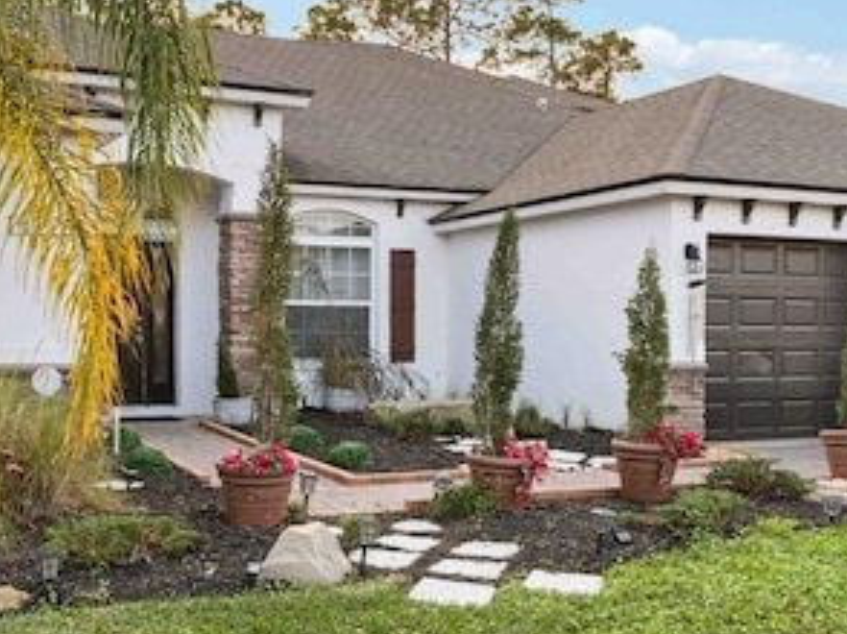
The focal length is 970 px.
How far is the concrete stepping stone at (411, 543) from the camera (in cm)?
602.7
